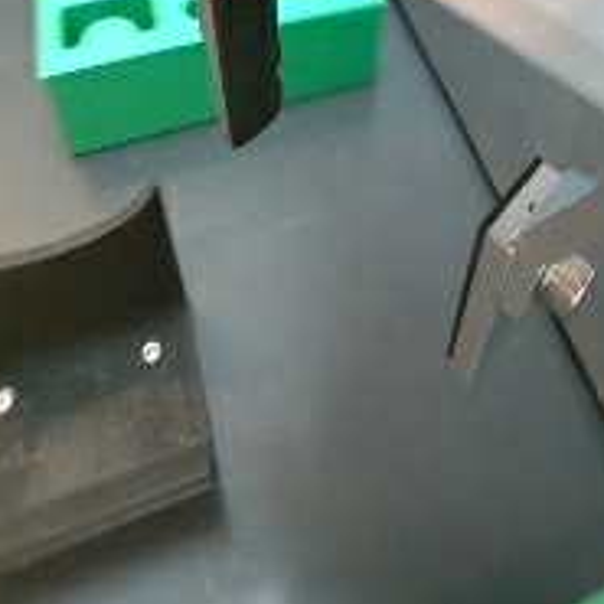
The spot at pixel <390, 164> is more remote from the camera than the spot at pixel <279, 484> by 100 mm.
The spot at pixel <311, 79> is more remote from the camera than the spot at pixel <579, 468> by 124 mm.
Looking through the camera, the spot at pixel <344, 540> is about 244 mm away.
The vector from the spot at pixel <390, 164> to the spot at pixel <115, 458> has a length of 226 mm.
